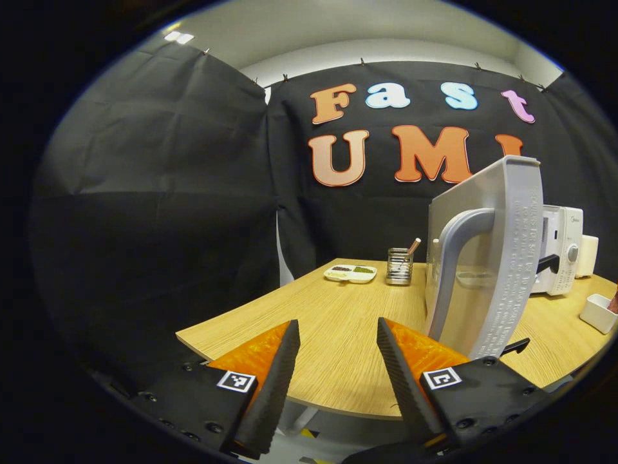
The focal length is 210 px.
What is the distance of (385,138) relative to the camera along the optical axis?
842mm

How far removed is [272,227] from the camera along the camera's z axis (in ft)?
3.562

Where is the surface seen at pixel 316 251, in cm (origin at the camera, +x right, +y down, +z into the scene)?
(4.1, 12.7, 116.4)

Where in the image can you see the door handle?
[447,259]

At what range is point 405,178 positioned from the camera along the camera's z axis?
825 millimetres

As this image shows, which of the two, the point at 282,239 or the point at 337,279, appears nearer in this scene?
the point at 337,279

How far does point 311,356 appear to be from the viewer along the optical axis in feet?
0.817

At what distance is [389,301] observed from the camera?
0.437 meters

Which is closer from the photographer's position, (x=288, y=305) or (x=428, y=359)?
(x=428, y=359)

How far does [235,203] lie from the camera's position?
85.5cm

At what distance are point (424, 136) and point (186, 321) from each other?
4.495 ft

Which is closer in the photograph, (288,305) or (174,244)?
(288,305)

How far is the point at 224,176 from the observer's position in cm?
80.3

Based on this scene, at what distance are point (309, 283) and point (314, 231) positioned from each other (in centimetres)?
55.5

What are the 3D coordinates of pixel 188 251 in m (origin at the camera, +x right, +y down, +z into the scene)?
(-0.446, 0.076, 0.667)

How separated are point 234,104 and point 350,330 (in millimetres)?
1207

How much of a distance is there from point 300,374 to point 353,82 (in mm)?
1400

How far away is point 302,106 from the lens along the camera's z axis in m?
1.029
